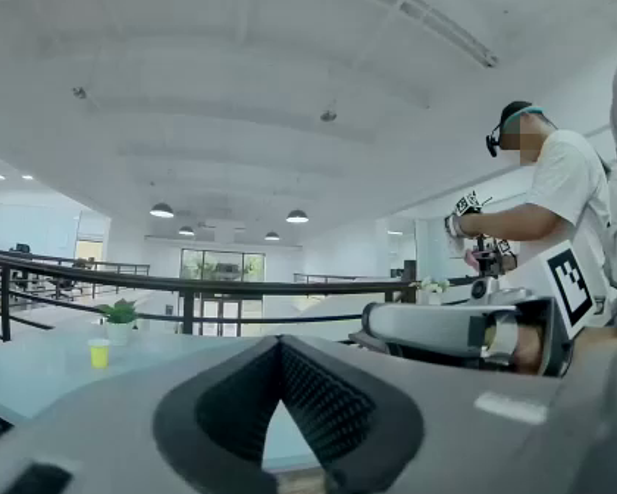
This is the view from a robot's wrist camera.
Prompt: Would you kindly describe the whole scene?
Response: The view is of a bright, white-walled indoor space with a high ceiling, hanging lamps and a dark railing behind a light-coloured table. A yellow cup and a green plant in a white pot sit on the left of the table, and a gripper's dark jaws are in the foreground. On the right, a person in a white T-shirt and dark cap wears a device on their head, near equipment with black-and-white square markers.

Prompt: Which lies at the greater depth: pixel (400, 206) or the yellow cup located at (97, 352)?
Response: pixel (400, 206)

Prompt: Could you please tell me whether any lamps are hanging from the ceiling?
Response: Yes, there are several.

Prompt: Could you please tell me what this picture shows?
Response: It shows a gripper's dark jaws above a light-coloured table holding a small yellow cup and a potted plant, with a person in a white T-shirt standing to the right.

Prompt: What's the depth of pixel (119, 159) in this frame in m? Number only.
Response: 3.89

